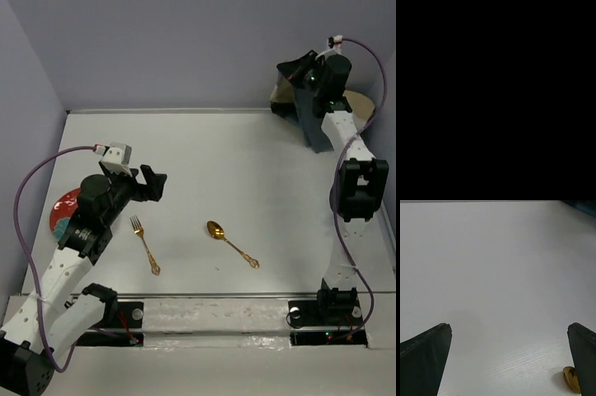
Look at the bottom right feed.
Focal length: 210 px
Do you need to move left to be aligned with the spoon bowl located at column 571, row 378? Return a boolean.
false

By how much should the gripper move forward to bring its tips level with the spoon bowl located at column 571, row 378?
Looks like 2.0 in.

